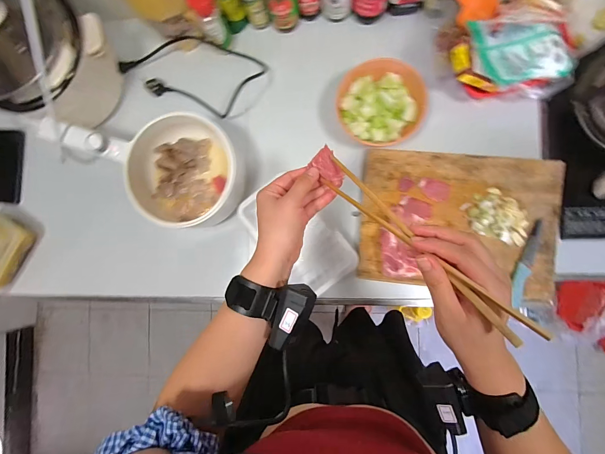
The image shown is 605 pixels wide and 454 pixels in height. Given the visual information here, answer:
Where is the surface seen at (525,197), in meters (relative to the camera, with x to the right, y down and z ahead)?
(0.382, -0.049, 0.535)

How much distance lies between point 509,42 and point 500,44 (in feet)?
0.05

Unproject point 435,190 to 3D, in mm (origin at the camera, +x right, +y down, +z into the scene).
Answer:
(234, -63, 545)

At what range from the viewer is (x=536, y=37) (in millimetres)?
485

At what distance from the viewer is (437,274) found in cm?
26.9

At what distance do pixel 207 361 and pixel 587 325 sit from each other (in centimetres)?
126.0

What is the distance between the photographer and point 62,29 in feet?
1.66

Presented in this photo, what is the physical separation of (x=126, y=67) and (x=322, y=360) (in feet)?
2.19

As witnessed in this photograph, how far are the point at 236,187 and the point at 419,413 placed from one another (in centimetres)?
45.9

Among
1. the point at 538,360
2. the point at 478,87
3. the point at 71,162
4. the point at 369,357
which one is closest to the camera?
the point at 369,357

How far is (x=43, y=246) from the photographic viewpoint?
65.1 centimetres

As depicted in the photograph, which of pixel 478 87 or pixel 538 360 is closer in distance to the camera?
pixel 478 87

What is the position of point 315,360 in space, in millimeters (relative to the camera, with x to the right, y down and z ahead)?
(18, 185, 421)

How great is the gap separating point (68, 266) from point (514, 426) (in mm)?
813

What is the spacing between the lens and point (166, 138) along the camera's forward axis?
58.7 cm

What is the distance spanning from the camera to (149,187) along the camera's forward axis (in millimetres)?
574

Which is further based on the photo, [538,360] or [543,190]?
[538,360]

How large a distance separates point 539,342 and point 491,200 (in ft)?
3.28

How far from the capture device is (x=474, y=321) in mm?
264

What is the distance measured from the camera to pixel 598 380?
120.8 cm

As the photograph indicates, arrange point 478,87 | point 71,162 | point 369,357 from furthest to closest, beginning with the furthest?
point 71,162, point 478,87, point 369,357

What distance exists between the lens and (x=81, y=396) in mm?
1375

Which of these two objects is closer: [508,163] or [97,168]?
[508,163]
